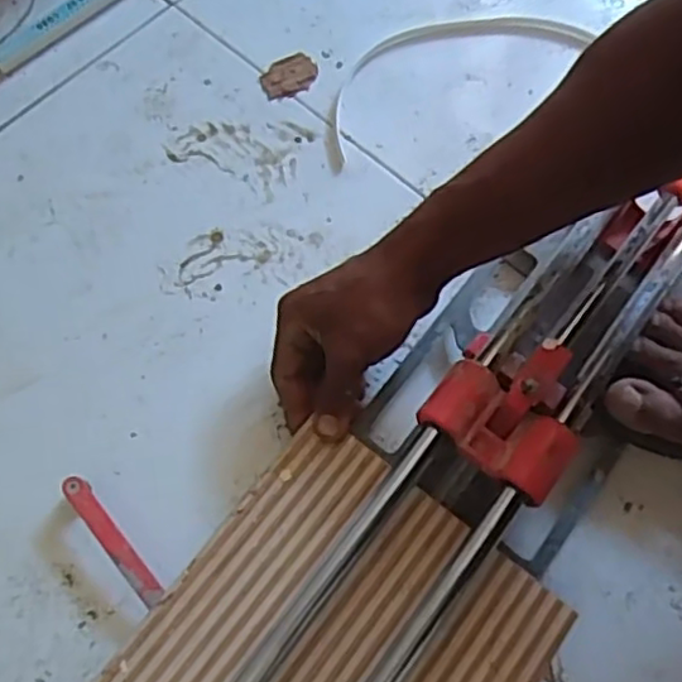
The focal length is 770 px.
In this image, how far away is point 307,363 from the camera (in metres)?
0.52

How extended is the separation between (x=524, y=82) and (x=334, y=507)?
0.40 metres

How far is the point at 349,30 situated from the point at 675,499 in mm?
460

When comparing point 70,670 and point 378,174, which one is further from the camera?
point 378,174

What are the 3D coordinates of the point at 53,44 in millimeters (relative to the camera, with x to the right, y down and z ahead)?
(-254, -262, 648)

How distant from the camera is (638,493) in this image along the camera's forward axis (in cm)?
54.4

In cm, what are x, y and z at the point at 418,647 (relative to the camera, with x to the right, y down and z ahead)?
(4.3, 17.8, 47.3)

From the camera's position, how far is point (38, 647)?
1.591 feet

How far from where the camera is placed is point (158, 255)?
1.926 feet

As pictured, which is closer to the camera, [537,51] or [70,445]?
[70,445]

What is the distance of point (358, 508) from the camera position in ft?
1.62

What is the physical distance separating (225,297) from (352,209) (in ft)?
0.41

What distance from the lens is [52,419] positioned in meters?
0.54

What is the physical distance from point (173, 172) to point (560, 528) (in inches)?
15.35

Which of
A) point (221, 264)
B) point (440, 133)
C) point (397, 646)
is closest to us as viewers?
point (397, 646)

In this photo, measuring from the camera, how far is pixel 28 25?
2.107 feet

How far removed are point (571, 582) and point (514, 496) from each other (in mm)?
104

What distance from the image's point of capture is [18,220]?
0.59m

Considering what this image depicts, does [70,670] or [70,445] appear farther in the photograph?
[70,445]

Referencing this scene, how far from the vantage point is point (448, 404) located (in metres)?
0.46

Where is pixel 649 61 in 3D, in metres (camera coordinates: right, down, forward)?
(0.165, -0.152, 0.423)

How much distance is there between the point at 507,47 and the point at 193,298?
36.3cm

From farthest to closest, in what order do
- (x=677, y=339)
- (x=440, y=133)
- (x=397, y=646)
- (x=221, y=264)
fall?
(x=440, y=133) > (x=221, y=264) > (x=677, y=339) > (x=397, y=646)
